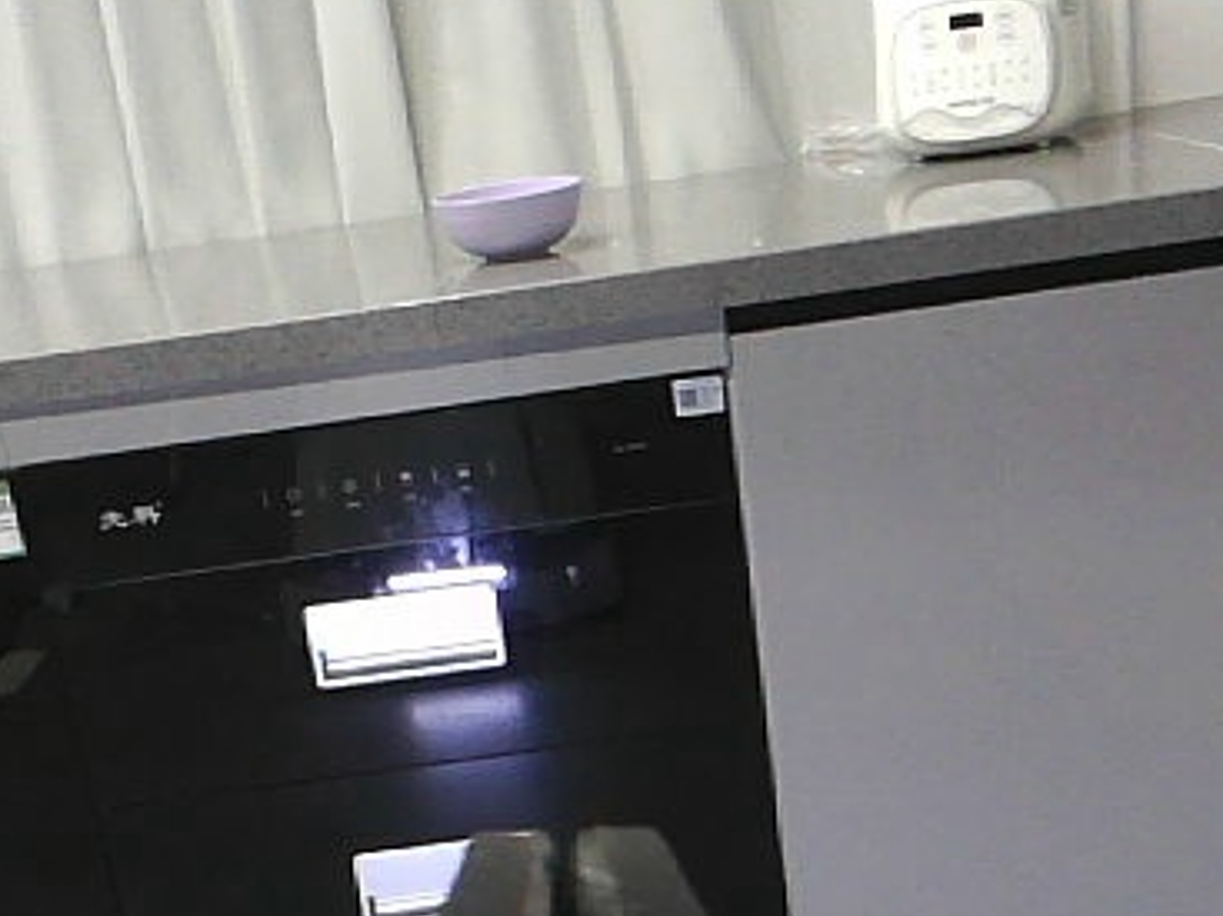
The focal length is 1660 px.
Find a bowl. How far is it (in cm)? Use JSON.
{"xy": [514, 218], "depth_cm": 138.3}
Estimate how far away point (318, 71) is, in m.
1.864
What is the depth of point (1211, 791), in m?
1.441
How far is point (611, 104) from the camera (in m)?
1.878
